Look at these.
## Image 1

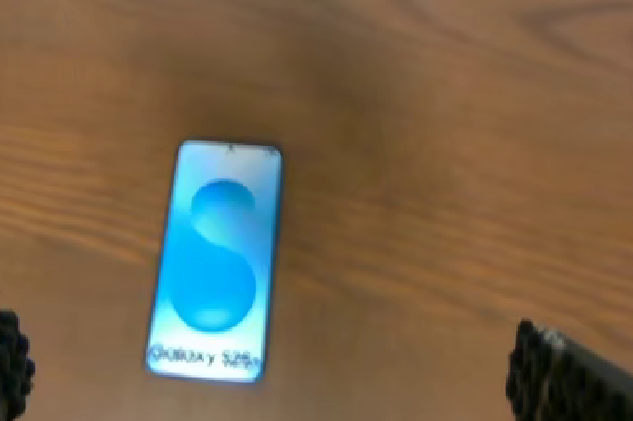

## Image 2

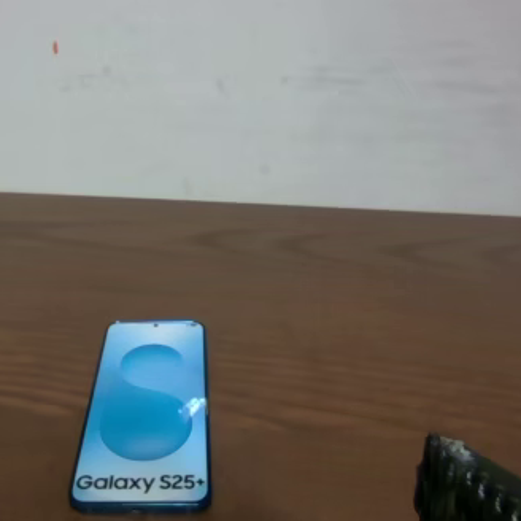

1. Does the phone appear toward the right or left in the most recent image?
left
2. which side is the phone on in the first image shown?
left
